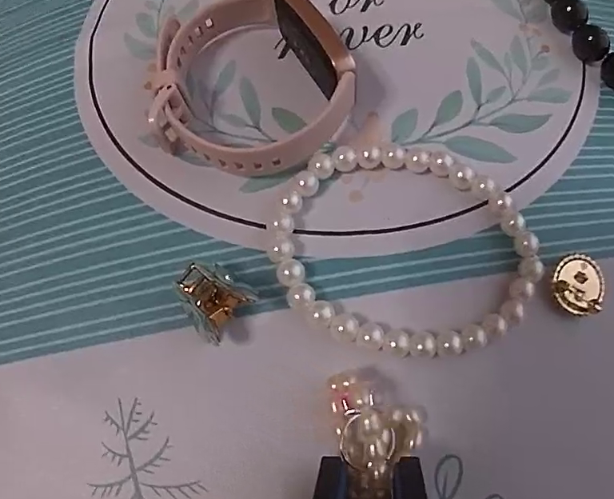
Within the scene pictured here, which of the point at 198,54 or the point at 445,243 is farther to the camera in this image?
the point at 198,54

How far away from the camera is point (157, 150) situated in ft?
0.51

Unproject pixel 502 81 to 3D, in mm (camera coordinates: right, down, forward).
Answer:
(67, -62, 159)

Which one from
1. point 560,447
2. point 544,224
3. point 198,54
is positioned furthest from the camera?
point 198,54

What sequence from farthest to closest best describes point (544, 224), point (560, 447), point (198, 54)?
point (198, 54)
point (544, 224)
point (560, 447)

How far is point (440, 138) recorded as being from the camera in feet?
0.50

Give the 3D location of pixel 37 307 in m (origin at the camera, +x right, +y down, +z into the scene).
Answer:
(-0.088, 0.015, 0.141)

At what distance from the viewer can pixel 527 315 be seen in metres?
0.14

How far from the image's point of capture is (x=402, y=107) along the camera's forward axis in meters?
0.16

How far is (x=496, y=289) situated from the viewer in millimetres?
137

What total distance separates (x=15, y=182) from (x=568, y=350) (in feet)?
0.64

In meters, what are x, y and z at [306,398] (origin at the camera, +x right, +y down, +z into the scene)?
(-0.001, 0.040, 0.130)

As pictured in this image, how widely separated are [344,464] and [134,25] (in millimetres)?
173

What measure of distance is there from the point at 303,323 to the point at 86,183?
0.285 feet

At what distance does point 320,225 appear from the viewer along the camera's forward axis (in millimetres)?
144

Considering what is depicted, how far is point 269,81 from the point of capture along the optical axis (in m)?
0.16

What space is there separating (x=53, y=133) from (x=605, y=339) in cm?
20.0

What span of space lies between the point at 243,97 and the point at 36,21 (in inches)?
4.59

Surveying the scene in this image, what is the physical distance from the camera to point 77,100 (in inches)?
6.43

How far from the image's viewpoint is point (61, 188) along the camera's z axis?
0.501 ft

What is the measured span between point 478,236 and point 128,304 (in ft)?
0.35

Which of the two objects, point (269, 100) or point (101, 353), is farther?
point (269, 100)
